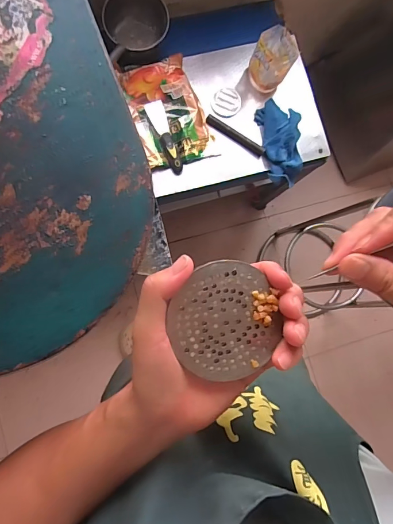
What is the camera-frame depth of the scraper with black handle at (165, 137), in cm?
100.6
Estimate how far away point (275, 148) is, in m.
1.00
